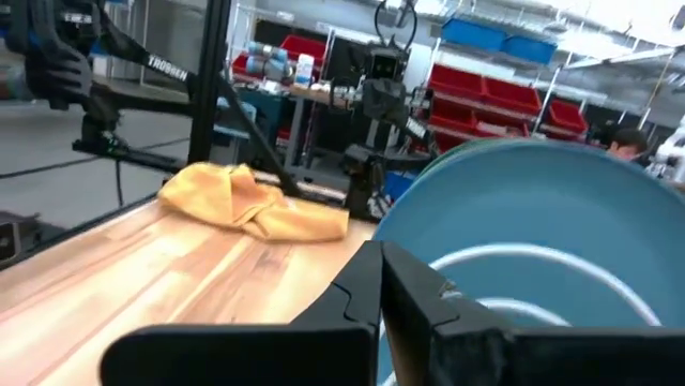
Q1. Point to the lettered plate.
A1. Not found

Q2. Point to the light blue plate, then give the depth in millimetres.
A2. x=535, y=226, 262 mm

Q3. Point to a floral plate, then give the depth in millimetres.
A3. Not in the image

